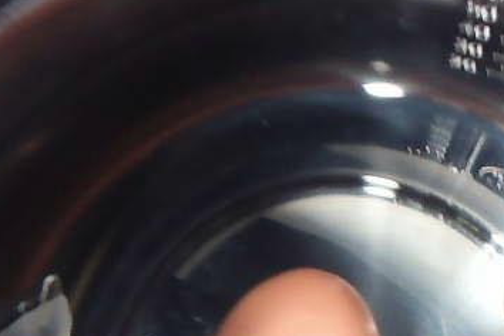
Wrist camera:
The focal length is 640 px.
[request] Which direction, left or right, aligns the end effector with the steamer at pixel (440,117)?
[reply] Right.
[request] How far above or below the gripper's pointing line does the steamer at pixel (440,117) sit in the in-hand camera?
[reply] 25 millimetres up.
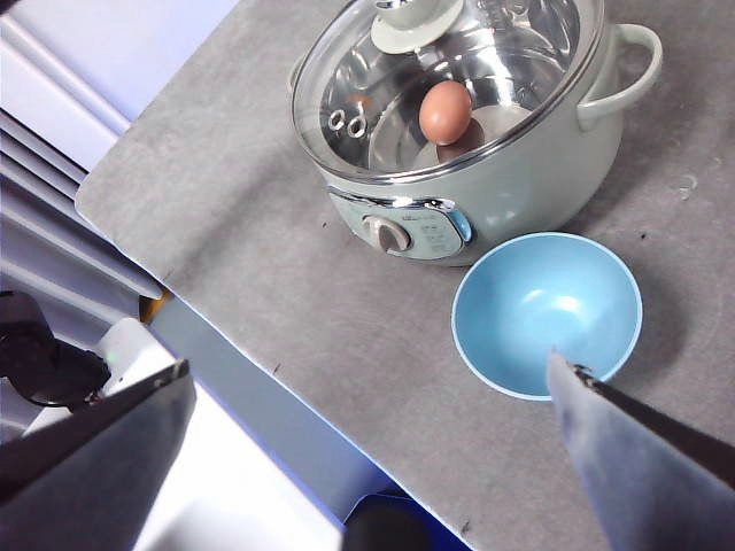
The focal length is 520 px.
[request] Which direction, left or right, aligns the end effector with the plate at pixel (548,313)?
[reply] Right.
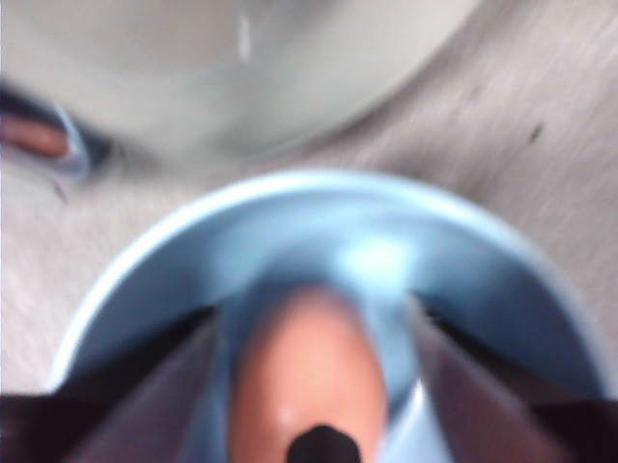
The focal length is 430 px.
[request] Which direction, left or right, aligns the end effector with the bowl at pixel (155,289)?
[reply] Left.
